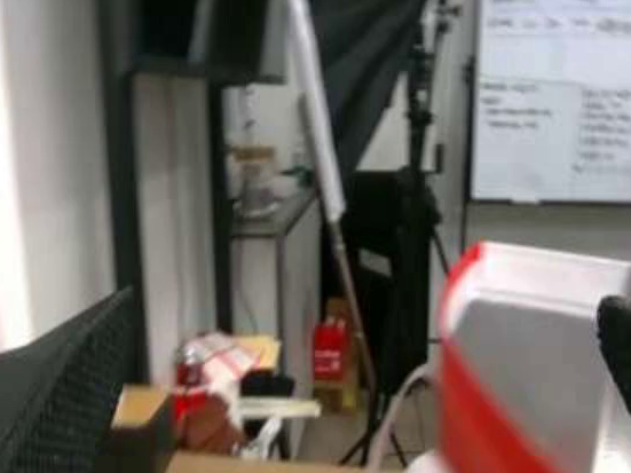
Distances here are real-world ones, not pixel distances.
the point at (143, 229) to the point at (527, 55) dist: 6 ft
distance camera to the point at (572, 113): 8 ft
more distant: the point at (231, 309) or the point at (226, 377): the point at (231, 309)
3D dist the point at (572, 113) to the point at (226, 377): 6 ft
